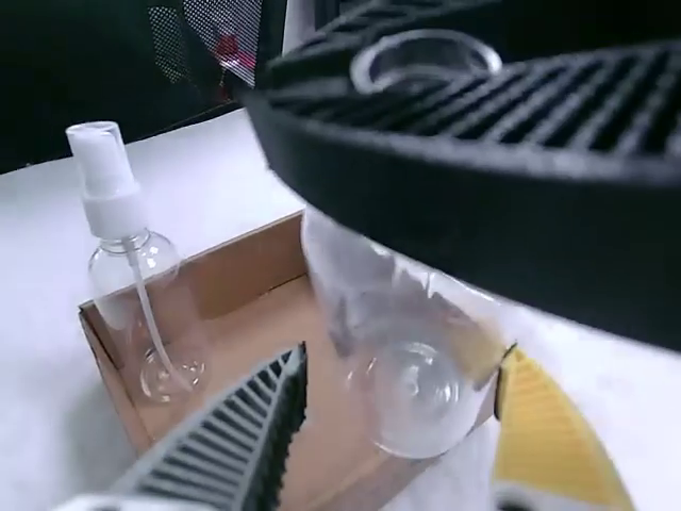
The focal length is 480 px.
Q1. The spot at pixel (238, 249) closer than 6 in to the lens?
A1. nope

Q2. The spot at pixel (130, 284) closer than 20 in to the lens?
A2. yep

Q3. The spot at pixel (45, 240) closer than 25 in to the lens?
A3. yep

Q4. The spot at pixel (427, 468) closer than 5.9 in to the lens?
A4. nope

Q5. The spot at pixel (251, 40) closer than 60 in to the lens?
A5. yep

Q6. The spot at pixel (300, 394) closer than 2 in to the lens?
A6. nope

